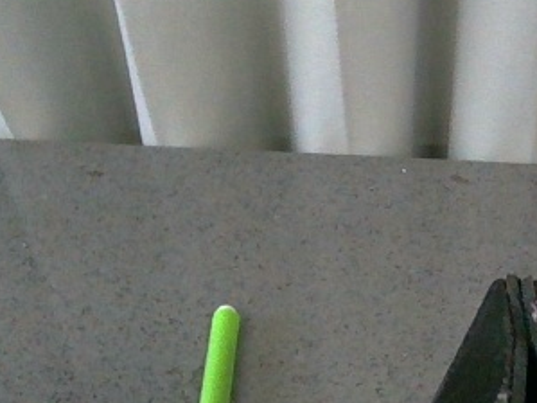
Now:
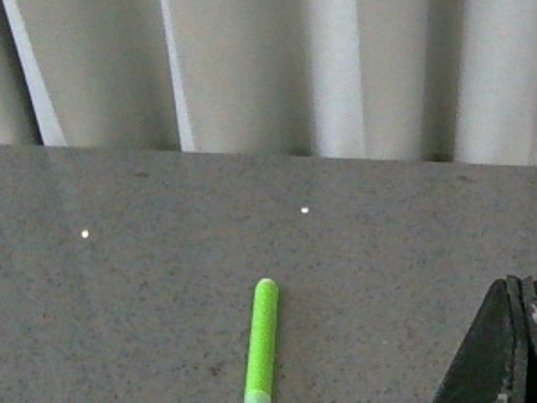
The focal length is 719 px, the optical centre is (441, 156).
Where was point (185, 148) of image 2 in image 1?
[146, 141]
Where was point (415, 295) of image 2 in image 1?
[398, 324]
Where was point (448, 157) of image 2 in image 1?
[441, 152]
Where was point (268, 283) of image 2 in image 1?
[227, 311]
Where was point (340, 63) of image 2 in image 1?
[317, 50]
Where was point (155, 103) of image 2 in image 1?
[113, 91]
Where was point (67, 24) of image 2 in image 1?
[4, 3]
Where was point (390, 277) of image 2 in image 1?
[370, 302]
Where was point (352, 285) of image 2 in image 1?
[327, 310]
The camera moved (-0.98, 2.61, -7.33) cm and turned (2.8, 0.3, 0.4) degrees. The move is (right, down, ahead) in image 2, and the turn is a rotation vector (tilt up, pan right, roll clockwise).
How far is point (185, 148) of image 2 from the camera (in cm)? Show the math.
In image 1: (146, 141)
Lens distortion: small
Corrected for the turn = (146, 141) rotated by (-2.8, -0.3, -0.4) degrees = (142, 178)
Disparity in x = 142 − 185 = -43 px
Pixels from centre = 142 − 441 = -299 px
Depth = (focal length × move right − pixels from centre × move ahead) / disparity = (719 × (-0.98) − (-299) × (-7.33)) / (-43) = (-704.62 − 2191.67) / (-43) = -2896.29 / (-43) = 67.4 cm
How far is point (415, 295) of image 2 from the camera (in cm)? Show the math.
In image 1: (398, 324)
Lens distortion: small
Corrected for the turn = (398, 324) rotated by (-2.8, -0.3, -0.4) degrees = (395, 362)
Disparity in y = 362 − 295 = 67 px
Pixels from centre = 362 − 156 = 206 px
Depth = (focal length × move down − pixels from centre × move ahead) / disparity = (719 × 2.61 − 206 × (-7.33)) / 67 = (1876.59 − (-1509.98)) / 67 = 3386.57 / 67 = 50.5 cm
